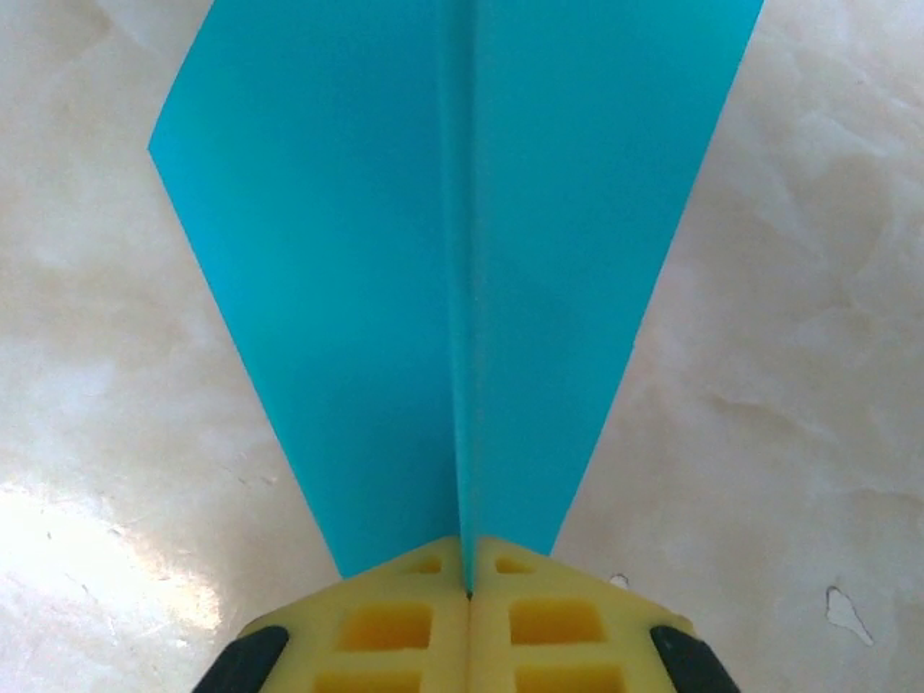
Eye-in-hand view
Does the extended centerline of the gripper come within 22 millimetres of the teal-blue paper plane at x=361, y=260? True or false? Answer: False.
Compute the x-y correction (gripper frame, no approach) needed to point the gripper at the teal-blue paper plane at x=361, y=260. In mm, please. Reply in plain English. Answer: Go 19 millimetres left and 41 millimetres up.
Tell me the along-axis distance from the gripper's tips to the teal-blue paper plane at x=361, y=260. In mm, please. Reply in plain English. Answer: Close to 35 millimetres.
